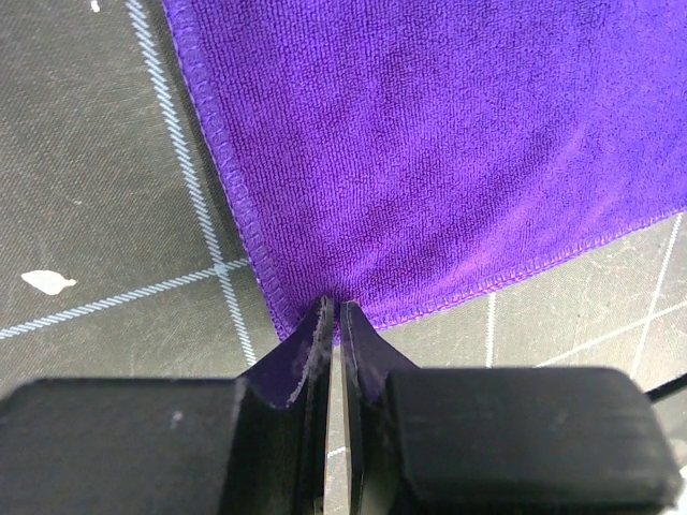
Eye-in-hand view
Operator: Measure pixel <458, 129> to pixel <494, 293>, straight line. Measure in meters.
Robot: 0.077
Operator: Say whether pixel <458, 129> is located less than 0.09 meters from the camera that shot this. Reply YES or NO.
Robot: NO.
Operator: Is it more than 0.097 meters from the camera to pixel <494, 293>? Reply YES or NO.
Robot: YES.
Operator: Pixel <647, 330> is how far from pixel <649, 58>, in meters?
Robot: 0.160
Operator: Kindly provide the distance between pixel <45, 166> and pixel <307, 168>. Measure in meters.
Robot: 0.069
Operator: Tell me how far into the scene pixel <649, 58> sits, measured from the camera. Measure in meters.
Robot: 0.154
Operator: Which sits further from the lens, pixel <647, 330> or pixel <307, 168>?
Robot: pixel <647, 330>
